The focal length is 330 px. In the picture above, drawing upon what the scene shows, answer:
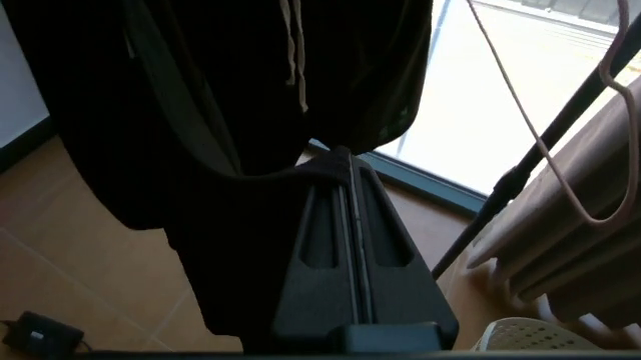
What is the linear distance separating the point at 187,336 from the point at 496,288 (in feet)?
3.69

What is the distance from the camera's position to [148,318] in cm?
114.3

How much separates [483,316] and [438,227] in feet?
1.18

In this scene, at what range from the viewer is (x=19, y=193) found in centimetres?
140.0

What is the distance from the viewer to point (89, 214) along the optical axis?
4.478 ft

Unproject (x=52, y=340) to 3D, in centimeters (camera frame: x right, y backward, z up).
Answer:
(-87.6, -106.3, -52.7)

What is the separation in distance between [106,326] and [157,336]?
18.6 centimetres

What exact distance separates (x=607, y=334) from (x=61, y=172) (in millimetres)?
2286

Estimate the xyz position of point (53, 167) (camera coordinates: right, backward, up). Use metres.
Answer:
(-1.225, -1.490, 0.066)

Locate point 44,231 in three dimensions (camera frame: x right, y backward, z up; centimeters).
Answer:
(-111.2, -130.8, -20.4)

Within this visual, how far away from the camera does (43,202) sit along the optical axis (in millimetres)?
1382

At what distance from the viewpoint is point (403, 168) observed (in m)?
1.44

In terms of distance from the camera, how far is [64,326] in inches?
42.98

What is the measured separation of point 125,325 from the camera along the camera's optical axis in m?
1.12

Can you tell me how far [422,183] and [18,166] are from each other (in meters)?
1.84

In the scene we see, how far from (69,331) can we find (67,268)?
0.26 m

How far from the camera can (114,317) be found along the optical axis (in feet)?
3.74

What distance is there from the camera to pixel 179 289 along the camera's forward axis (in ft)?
3.96
